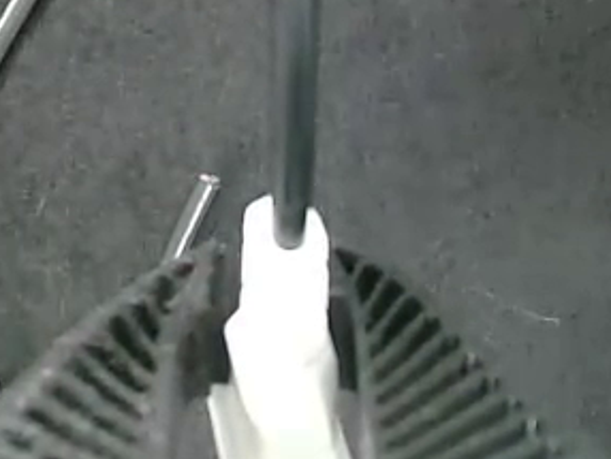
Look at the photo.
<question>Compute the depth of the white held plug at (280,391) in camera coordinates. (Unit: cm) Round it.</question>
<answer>That's 12cm.</answer>
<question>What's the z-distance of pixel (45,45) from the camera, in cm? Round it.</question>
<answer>Roughly 19cm from the viewpoint.</answer>
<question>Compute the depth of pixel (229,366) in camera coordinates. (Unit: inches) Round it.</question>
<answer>I'd estimate 5in.</answer>
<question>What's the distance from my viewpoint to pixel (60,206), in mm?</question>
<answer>Roughly 195mm from the viewpoint.</answer>
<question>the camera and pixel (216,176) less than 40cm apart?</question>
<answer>Yes</answer>
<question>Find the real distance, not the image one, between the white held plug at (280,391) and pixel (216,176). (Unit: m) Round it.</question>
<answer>They're about 0.08m apart.</answer>
